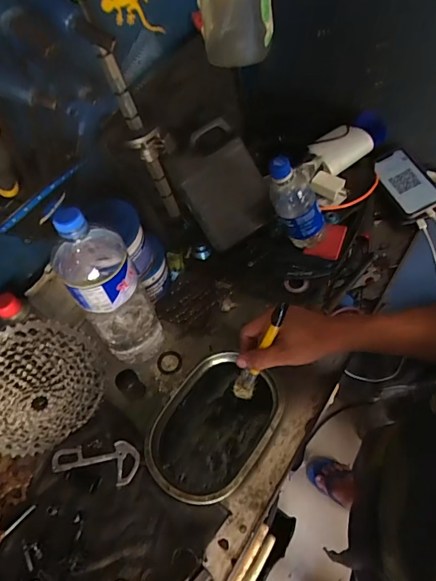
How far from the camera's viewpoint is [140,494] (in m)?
0.566

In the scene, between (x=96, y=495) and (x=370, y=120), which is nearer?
(x=96, y=495)

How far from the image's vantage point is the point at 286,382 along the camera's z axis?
640 millimetres

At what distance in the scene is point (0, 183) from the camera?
1.445 ft

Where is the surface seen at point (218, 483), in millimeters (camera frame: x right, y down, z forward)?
(1, 261, 559)

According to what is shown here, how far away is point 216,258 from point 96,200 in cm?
21.8

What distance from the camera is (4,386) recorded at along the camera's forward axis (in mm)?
539

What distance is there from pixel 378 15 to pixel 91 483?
2.711 ft

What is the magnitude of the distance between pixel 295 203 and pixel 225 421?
1.120ft

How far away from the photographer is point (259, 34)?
0.350 meters

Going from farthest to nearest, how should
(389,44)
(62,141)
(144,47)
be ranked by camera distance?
(389,44)
(144,47)
(62,141)

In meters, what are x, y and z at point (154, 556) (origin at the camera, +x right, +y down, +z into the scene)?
(-0.080, 0.333, 0.517)

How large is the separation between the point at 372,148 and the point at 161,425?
2.032 ft

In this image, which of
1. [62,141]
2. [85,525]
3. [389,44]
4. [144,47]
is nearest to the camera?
[62,141]

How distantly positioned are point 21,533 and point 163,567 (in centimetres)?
20.1

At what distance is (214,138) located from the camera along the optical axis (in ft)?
2.222

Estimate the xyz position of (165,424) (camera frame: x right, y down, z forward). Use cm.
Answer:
(-7.8, 19.9, 61.0)

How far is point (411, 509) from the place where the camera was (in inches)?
14.88

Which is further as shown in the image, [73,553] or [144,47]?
[144,47]

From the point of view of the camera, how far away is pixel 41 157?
0.474 meters

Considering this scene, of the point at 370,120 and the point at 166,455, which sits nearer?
the point at 166,455

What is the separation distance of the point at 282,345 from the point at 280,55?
470 millimetres

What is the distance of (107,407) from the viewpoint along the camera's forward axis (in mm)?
636
